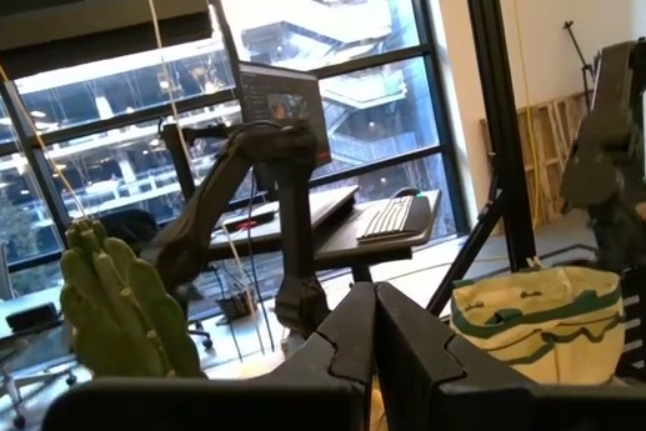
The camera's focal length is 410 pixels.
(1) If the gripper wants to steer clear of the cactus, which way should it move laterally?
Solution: Right.
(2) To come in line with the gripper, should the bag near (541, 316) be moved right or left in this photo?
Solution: Left.
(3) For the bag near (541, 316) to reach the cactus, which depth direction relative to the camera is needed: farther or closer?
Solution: Closer.
